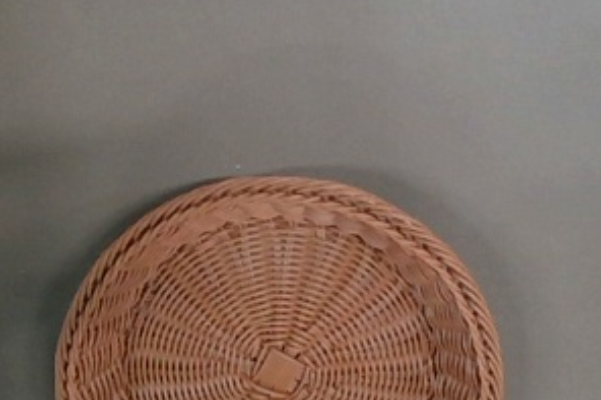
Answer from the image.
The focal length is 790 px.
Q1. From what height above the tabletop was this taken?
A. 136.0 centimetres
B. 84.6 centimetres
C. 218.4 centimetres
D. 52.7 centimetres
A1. D

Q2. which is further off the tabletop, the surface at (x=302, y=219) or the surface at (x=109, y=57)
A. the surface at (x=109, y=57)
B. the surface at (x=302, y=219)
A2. B

